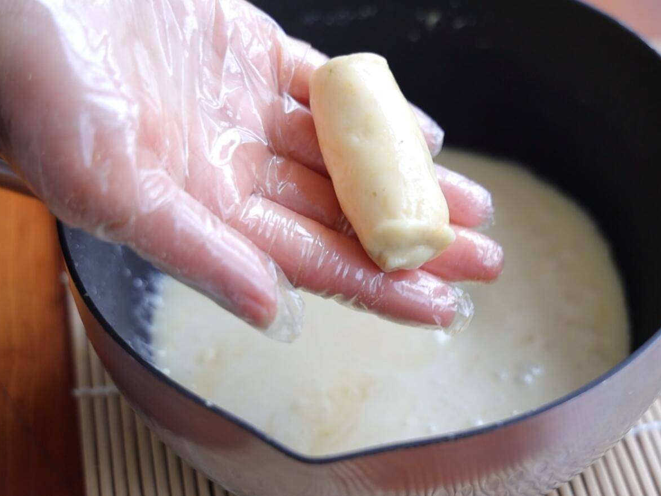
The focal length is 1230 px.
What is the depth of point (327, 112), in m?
0.370
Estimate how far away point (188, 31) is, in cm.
37.7
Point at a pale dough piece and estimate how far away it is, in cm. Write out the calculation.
Position in the image: (379, 163)
Edges: (338, 57), (418, 266)
Span in the image = sqrt((418 - 338)**2 + (266 - 57)**2) = 224 px
Physical span ~ 6.6 cm
Depth = focal length * physical span / span in the image = 1230 * 6.6 / 224 = 36.2 cm
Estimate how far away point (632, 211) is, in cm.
42.9
